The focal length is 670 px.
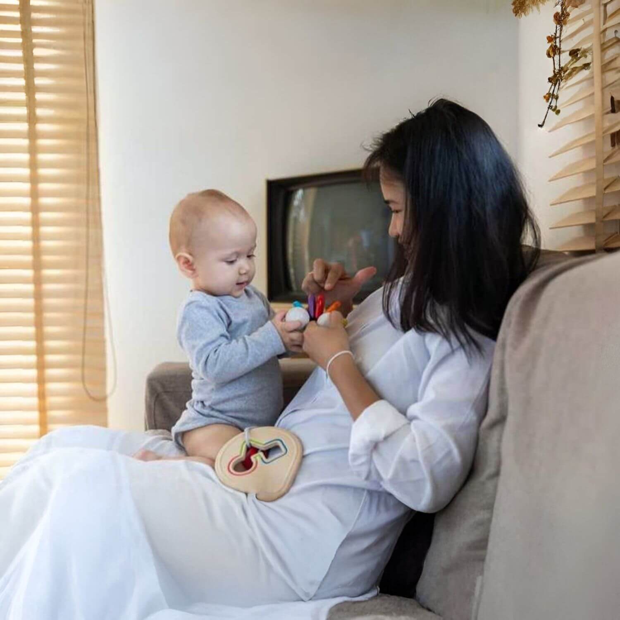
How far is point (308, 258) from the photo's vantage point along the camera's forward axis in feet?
10.5

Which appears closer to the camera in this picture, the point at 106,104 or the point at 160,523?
the point at 160,523

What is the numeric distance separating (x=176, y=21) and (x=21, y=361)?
5.80 ft

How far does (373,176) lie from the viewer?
1.28 m

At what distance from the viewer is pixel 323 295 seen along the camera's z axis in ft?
4.76

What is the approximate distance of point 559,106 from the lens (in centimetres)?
145

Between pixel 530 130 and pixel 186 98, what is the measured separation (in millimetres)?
2076

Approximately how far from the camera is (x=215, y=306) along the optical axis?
4.21 ft

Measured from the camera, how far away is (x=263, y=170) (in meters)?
3.33

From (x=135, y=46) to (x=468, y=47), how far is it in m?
1.59

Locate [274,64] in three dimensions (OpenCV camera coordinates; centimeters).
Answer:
(-18, -120, 331)

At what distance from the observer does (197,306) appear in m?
1.27

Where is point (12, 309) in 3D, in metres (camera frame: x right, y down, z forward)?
(-1.25, 0.00, 2.82)

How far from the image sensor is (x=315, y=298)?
1.24 meters

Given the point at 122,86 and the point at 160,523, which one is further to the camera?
the point at 122,86

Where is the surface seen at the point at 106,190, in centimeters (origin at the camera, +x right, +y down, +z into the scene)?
(-99, -58, 329)

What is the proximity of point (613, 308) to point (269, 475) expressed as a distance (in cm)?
55

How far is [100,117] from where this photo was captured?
3268 mm

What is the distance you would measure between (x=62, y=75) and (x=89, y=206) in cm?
55

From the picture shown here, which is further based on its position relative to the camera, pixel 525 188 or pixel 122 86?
pixel 122 86

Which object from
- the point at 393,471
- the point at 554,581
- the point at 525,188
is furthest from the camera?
the point at 525,188

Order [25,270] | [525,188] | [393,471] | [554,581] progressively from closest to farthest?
[554,581] < [393,471] < [525,188] < [25,270]

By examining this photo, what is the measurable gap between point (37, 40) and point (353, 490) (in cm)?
256
